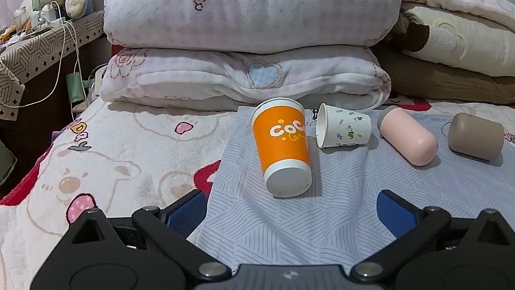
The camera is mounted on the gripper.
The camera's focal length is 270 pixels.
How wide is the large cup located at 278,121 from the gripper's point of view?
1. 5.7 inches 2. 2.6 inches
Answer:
2.
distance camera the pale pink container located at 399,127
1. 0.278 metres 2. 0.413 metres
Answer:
2.
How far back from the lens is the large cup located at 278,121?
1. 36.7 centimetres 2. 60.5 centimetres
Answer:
1.
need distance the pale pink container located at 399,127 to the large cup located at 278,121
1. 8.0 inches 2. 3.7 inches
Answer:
1.
